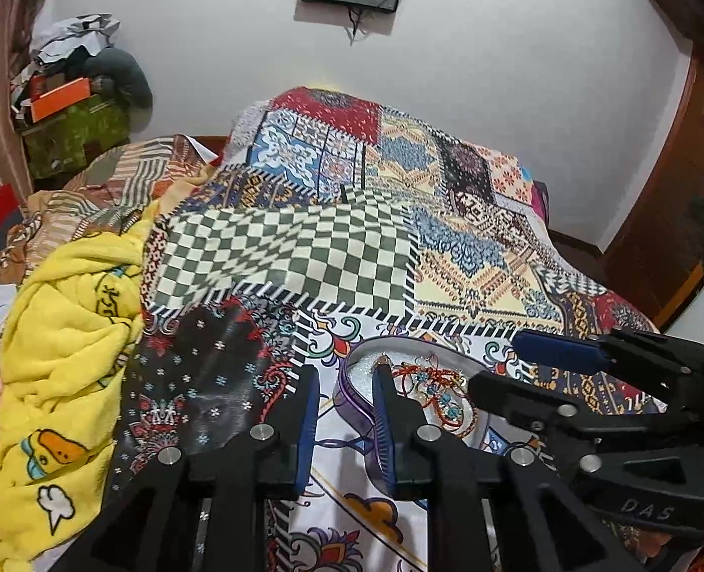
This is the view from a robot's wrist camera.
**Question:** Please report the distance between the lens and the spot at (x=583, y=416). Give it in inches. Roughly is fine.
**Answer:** 3

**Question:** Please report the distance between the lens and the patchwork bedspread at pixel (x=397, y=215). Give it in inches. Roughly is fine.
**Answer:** 13

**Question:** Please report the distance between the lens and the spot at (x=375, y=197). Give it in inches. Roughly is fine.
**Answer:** 18

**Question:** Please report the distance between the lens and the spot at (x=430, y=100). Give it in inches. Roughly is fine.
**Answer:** 48

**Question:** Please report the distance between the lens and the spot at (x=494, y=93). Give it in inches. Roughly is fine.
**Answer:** 45

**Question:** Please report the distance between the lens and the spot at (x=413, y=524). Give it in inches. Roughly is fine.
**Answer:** 5

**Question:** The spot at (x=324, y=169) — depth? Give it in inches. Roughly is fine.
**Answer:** 21

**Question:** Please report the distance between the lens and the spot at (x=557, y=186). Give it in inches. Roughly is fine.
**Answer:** 59

